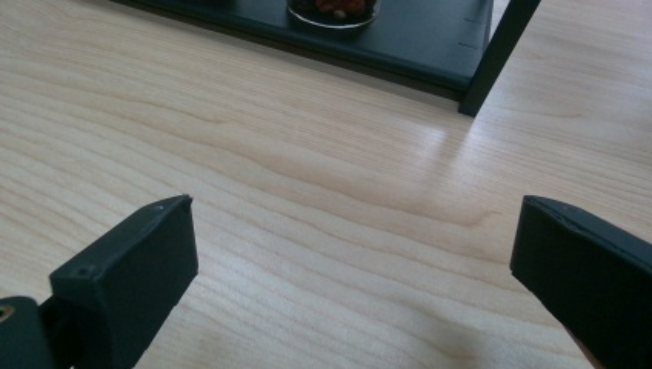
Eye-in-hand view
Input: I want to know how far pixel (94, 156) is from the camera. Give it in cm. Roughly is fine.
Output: 15cm.
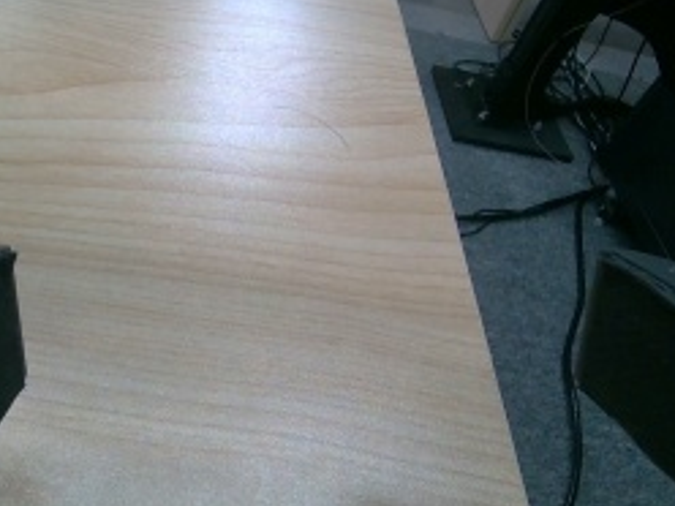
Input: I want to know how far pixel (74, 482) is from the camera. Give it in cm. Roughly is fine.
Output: 10cm.
